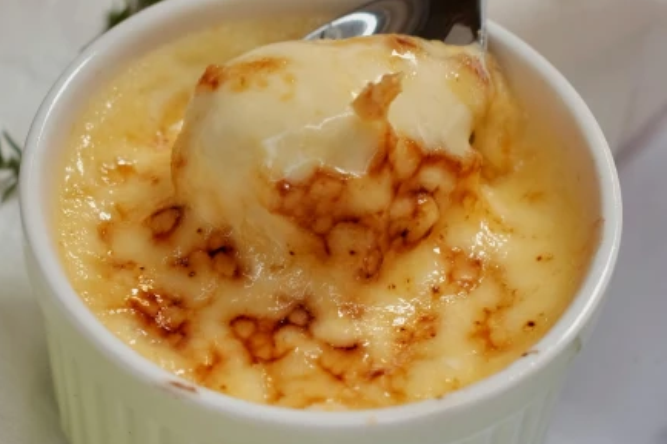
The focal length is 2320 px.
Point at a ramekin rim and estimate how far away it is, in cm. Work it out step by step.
Pixel: (278, 412)
Endpoints: (20, 177), (601, 288)
Span in pixels = √((601 - 20)² + (288 - 177)²) = 592 px
Real span ≈ 8.4 cm
Distance = focal length · real span / span in pixels = 2320 · 8.4 / 592 = 32.9 cm
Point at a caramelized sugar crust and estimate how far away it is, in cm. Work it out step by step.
Pixel: (340, 240)
Endpoints: (59, 208), (580, 277)
Span in pixels = √((580 - 59)² + (277 - 208)²) = 526 px
Real span ≈ 7.7 cm
Distance = focal length · real span / span in pixels = 2320 · 7.7 / 526 = 34.0 cm
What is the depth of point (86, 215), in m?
0.35
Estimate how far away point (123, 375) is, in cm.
32.0
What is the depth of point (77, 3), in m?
0.43
